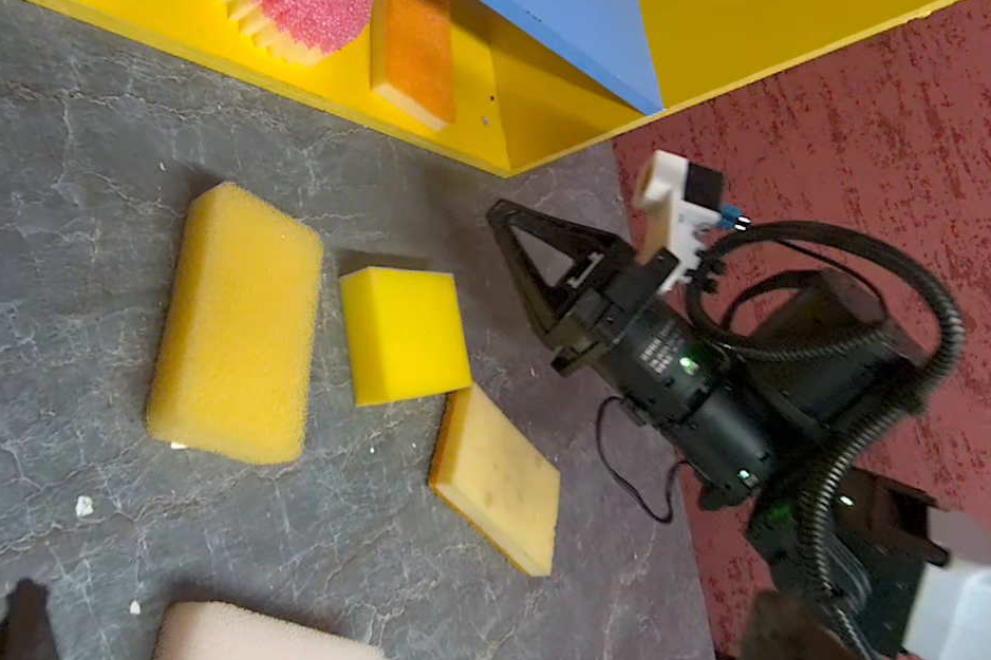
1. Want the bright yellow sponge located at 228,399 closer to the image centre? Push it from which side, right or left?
left
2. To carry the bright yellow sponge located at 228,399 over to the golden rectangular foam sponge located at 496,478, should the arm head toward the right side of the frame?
yes
